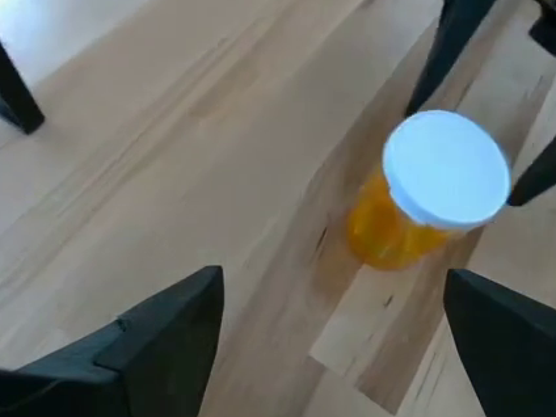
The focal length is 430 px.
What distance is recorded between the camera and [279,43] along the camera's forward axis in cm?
24.6

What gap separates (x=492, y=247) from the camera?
21.1 cm

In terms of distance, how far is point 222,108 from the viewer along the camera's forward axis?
8.79 inches

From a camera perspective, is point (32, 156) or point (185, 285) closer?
point (185, 285)

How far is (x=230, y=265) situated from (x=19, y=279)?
0.09 metres

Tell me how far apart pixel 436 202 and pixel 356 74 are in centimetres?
13.4

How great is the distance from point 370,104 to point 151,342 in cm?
20.2

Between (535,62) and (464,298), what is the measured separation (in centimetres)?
24.9

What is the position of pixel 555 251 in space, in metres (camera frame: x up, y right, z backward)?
(-0.023, 0.148, -0.215)

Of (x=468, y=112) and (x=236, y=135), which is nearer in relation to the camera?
(x=236, y=135)

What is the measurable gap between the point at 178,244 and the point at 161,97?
0.262ft

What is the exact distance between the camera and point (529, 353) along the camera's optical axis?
0.07m

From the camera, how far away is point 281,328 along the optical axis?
182mm

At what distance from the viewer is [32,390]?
4.1 centimetres

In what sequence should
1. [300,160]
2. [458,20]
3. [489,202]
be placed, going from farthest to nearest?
[300,160] → [458,20] → [489,202]

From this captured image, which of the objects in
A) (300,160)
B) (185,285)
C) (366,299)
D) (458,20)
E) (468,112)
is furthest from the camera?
(468,112)

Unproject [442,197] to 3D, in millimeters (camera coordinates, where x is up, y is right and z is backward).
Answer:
(4, 54, -135)

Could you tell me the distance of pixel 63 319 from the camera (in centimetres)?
17.3

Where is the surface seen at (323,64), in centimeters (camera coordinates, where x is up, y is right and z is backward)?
(8.3, 2.6, -24.4)

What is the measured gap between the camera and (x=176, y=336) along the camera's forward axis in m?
0.07

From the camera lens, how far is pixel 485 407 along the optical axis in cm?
8.6

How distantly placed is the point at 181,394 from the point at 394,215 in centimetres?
10.2

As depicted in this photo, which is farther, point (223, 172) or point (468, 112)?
point (468, 112)
